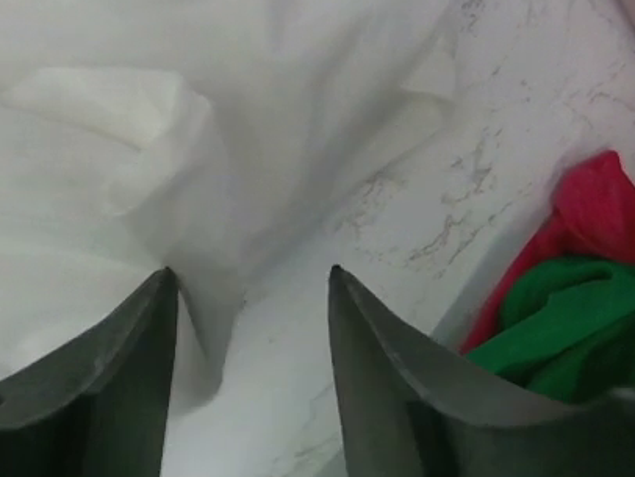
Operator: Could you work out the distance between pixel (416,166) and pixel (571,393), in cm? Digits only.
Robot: 8.9
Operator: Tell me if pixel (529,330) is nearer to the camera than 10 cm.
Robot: no
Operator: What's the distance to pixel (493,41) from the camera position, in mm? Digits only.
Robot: 208
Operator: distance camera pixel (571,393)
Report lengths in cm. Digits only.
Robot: 20.8
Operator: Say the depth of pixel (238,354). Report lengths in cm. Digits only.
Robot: 20.8
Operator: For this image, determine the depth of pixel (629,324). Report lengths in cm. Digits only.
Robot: 21.0
